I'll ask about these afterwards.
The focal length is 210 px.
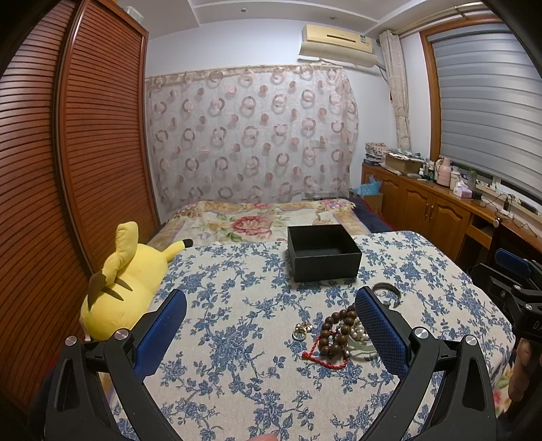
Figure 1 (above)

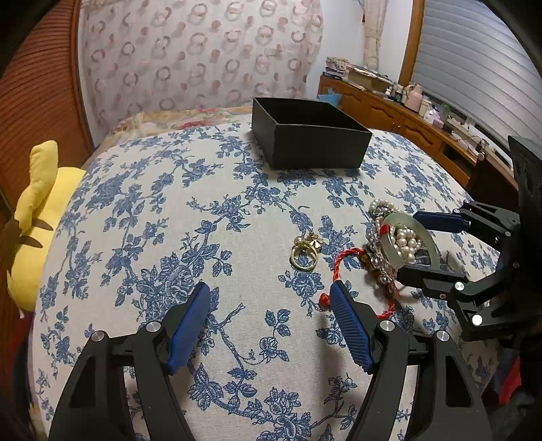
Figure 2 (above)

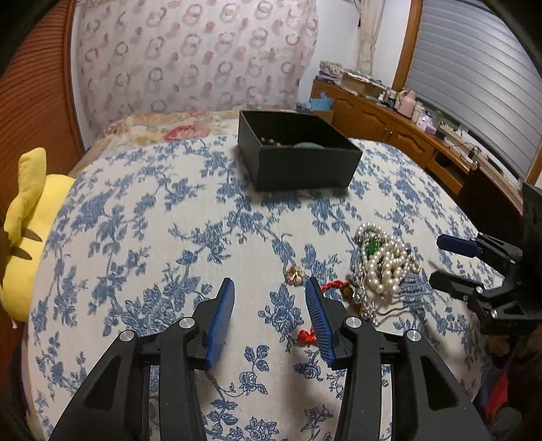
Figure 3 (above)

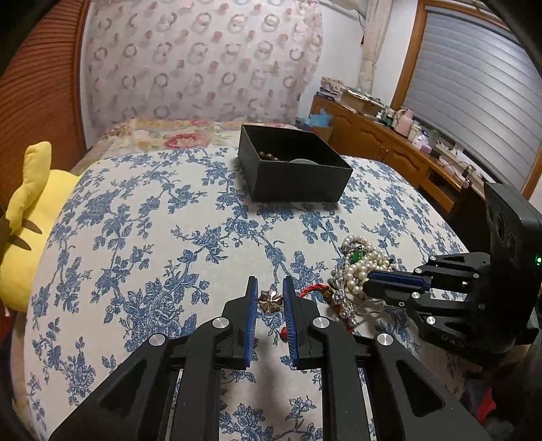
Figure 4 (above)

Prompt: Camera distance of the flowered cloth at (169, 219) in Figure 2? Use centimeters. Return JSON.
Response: {"result_cm": 17.0}

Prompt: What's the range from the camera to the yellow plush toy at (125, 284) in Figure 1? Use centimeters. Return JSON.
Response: {"result_cm": 49.6}

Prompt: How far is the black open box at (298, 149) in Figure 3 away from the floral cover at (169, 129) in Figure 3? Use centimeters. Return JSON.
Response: {"result_cm": 110.1}

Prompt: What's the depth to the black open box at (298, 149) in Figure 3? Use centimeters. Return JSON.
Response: {"result_cm": 19.6}

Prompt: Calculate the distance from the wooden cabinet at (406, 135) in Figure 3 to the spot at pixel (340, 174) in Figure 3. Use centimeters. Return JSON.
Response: {"result_cm": 134.7}

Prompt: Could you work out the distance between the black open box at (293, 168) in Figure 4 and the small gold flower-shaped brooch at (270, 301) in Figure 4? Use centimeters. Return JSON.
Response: {"result_cm": 15.4}

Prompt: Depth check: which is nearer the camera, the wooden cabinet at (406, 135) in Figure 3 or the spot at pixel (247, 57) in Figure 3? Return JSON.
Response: {"result": "wooden cabinet at (406, 135) in Figure 3"}

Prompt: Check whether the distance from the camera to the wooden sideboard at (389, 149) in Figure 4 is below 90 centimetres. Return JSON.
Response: {"result": false}

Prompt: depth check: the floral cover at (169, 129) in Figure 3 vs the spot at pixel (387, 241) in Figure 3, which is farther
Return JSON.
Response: {"result": "floral cover at (169, 129) in Figure 3"}

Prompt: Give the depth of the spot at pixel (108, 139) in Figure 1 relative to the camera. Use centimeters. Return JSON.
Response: {"result_cm": 70.1}

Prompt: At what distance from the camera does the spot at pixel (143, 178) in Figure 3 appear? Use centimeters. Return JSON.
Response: {"result_cm": 22.3}

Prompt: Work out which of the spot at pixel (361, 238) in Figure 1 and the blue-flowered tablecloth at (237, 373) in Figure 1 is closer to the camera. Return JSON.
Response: {"result": "blue-flowered tablecloth at (237, 373) in Figure 1"}

